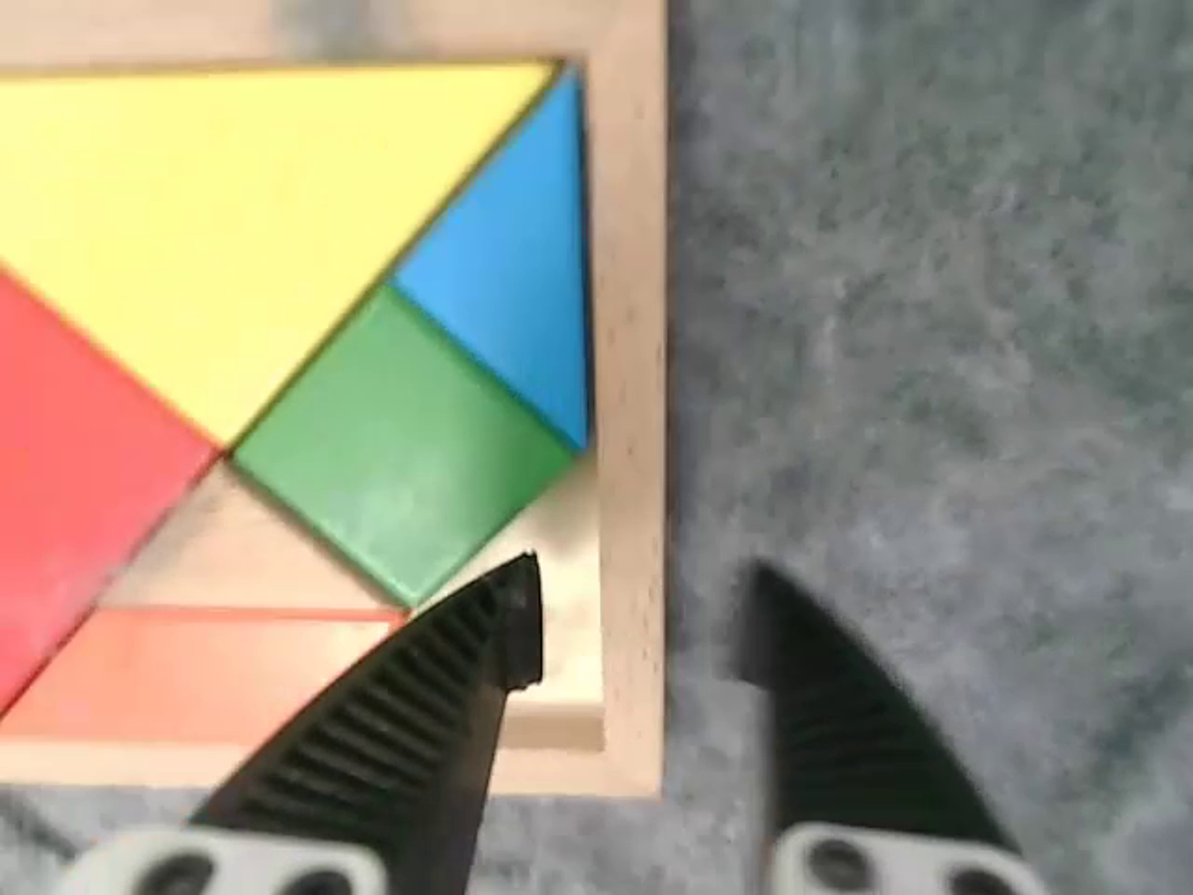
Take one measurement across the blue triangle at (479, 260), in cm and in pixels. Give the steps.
Physical size ≈ 2.7 cm
Endpoints: (403, 261), (586, 259)
Apparent size = √((586 - 403)² + (261 - 259)²) = 183 px
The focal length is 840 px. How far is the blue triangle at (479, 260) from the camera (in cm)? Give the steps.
Depth = focal length × physical size / apparent size = 840 × 2.7 / 183 = 12.4 cm
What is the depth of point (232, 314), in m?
0.13
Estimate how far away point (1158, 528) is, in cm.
12.8
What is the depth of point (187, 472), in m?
0.14
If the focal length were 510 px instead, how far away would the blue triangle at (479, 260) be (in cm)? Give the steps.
Depth = focal length × physical size / apparent size = 510 × 2.7 / 183 = 7.5 cm
